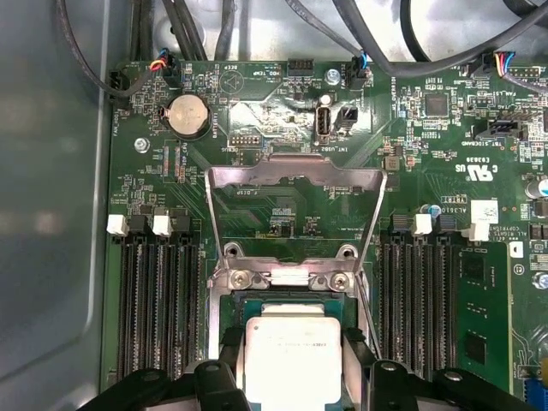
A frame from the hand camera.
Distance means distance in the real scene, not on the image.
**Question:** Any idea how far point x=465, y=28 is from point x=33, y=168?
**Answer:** about 21.8 centimeters

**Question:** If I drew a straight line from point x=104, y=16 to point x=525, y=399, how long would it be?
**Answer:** about 27.1 centimeters

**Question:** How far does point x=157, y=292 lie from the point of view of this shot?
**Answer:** about 16.2 centimeters

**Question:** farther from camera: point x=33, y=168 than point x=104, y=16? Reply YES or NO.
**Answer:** NO

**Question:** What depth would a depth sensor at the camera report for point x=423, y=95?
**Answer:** about 16.8 centimeters

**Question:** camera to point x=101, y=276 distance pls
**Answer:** about 16.2 centimeters

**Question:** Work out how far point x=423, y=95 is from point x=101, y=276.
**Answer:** about 18.0 centimeters

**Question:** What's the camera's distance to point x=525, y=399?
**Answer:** about 15.7 centimeters

